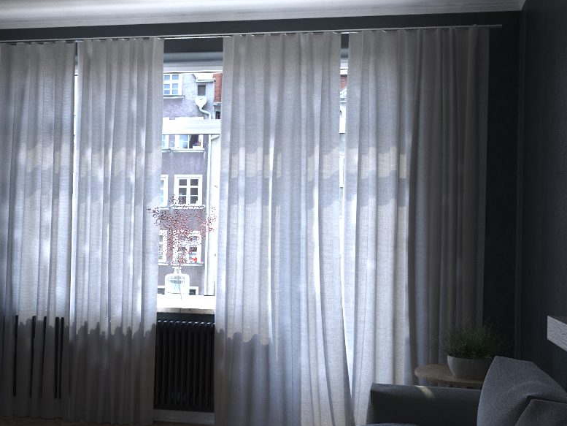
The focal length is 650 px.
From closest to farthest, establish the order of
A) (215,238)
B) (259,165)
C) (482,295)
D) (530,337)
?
(530,337), (482,295), (259,165), (215,238)

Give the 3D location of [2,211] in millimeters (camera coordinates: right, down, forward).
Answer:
(-2096, -8, 4925)

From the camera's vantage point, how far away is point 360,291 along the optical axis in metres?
4.30

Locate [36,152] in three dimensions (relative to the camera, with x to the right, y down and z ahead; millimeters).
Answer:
(-1840, -448, 4921)

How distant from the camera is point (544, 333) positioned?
336 centimetres

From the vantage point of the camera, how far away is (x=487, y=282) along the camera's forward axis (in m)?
4.36

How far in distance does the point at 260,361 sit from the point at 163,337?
0.74m

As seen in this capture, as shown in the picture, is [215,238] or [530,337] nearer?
[530,337]

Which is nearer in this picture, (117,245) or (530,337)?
(530,337)

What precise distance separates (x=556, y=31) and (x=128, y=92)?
2.93 m

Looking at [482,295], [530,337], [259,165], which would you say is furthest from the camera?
[259,165]

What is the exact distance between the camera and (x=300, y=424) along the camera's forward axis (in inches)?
169

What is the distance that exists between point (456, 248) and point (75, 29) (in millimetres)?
3298

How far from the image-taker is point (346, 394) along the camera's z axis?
4.29 m

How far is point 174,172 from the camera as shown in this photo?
5081mm

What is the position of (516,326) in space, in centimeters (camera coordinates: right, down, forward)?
(157, 76, 428)

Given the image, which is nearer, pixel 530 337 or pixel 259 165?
pixel 530 337

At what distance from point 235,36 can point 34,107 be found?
5.27ft

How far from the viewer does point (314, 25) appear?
471 centimetres

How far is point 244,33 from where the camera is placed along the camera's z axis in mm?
4613

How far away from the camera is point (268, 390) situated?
4.41m

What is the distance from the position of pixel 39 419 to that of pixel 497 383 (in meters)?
3.49

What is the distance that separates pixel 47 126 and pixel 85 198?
635mm
